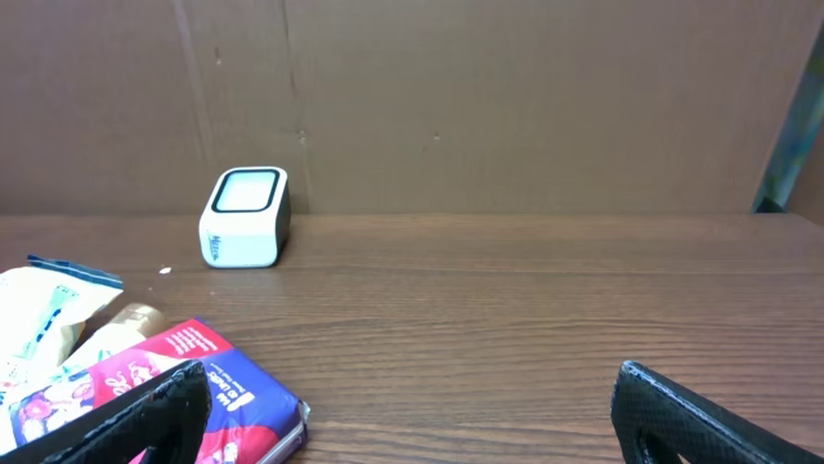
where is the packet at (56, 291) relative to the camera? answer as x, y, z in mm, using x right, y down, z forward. (-302, 53, 355)
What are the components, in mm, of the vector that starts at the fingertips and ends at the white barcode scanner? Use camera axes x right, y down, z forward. (-190, -55, 400)
